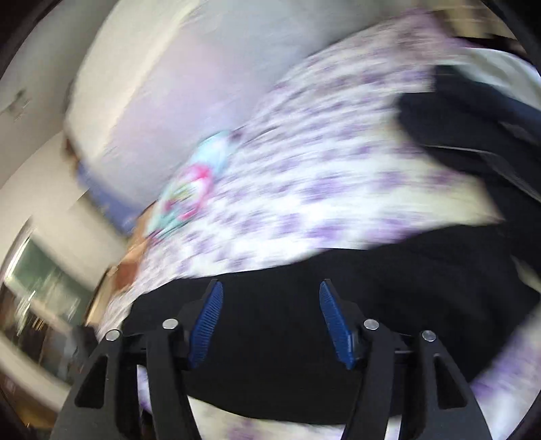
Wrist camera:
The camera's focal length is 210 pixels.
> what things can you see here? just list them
bed, patterned bedspread, dark cloth, gripper fingers, pillow
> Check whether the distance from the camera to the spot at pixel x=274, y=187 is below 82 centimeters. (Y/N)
Y
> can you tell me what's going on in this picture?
a black gripper with blue-tipped fingers is reaching over dark fabric lying on a bed with a purple and white patterned cover.
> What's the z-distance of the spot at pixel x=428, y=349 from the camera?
The spot at pixel x=428, y=349 sits about 5.1 centimeters away.
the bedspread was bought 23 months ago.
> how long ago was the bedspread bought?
it was bought 23 months ago.
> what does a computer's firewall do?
it filters network traffic to block connections that aren't allowed.
